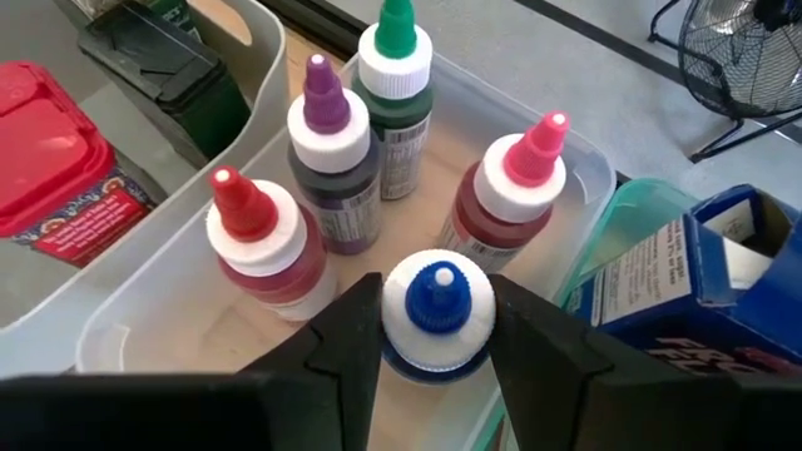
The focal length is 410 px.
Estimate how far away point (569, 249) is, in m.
0.158
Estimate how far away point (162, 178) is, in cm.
22.8
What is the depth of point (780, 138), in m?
1.315
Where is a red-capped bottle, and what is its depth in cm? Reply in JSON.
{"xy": [257, 251], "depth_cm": 11.5}
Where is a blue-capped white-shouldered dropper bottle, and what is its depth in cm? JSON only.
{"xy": [436, 312], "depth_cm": 8.6}
